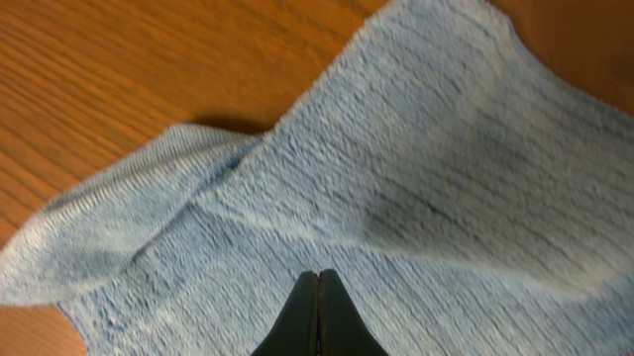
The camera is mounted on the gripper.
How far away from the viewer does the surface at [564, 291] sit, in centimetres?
15.9 centimetres.

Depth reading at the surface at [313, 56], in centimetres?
16.6 centimetres.

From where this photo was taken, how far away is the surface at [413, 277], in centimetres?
16.6 centimetres.

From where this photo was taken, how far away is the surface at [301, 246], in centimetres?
16.9 centimetres.

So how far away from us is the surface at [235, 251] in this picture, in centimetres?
17.3 centimetres.

